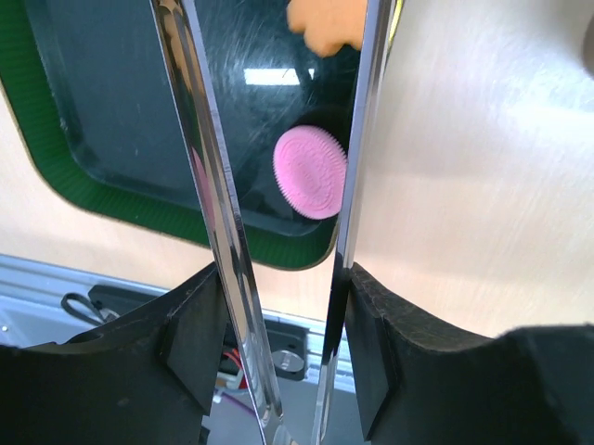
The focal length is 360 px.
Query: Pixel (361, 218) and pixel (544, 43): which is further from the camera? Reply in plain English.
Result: Comparing how far pixel (361, 218) and pixel (544, 43) are from the camera, the farther is pixel (361, 218).
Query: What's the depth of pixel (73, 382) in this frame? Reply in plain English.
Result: As far as I can tell, pixel (73, 382) is 2.0 inches from the camera.
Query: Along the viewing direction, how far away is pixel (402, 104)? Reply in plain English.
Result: As far as I can tell, pixel (402, 104) is 6.0 inches from the camera.
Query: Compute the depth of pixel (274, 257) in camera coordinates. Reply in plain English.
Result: The range from the camera to pixel (274, 257) is 8.2 inches.
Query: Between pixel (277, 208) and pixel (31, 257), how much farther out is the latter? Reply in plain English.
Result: The depth offset of pixel (31, 257) relative to pixel (277, 208) is 4.2 inches.
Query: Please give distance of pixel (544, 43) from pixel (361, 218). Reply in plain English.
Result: A straight line from pixel (544, 43) to pixel (361, 218) would be 4.2 inches long.
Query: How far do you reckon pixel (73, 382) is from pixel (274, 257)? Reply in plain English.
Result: A string stretched from pixel (73, 382) to pixel (274, 257) would measure 6.2 inches.
